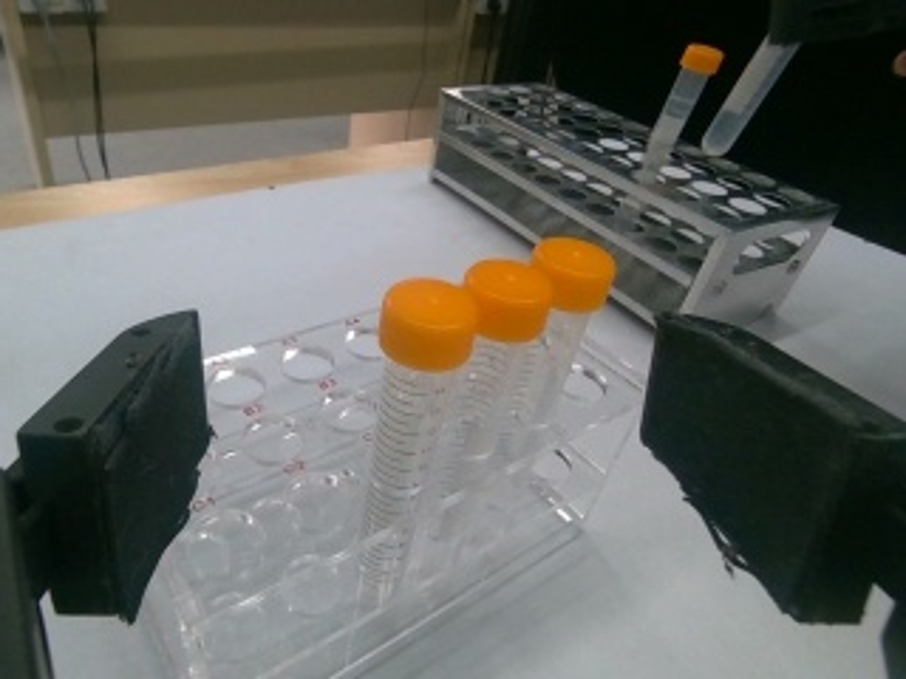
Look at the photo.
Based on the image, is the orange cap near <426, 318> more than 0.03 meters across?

No

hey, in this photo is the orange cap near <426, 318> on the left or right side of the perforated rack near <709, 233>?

left

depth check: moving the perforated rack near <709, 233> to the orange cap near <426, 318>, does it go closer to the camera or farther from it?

closer

